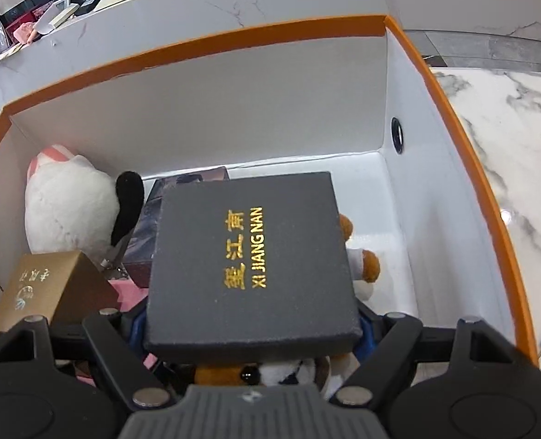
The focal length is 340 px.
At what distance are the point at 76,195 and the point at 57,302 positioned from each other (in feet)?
0.299

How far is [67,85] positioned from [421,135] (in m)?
0.224

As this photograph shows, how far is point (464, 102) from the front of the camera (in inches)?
10.97

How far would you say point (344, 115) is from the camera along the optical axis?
8.49 inches

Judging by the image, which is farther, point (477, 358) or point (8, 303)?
point (8, 303)

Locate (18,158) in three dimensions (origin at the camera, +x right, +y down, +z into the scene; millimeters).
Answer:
(-203, -49, 221)

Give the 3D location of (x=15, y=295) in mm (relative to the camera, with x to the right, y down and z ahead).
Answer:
(-138, 42, 146)

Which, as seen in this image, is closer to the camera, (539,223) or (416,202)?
(416,202)

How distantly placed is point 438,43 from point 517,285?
4.240 ft

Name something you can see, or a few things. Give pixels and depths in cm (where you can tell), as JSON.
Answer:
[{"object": "dark grey box", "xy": [253, 259], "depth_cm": 11.3}, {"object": "brown-and-white plush toy", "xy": [365, 267]}, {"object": "marble desk", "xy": [536, 135], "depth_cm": 24.3}]

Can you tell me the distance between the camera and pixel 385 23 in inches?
6.47

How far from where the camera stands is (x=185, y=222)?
0.404 feet

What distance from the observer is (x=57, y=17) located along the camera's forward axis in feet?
3.663

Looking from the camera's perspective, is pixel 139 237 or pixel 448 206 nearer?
pixel 448 206

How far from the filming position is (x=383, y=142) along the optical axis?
23.5 centimetres

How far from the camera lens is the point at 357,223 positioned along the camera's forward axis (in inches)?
8.89

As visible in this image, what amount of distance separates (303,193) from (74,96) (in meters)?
0.181

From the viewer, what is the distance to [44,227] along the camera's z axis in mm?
189
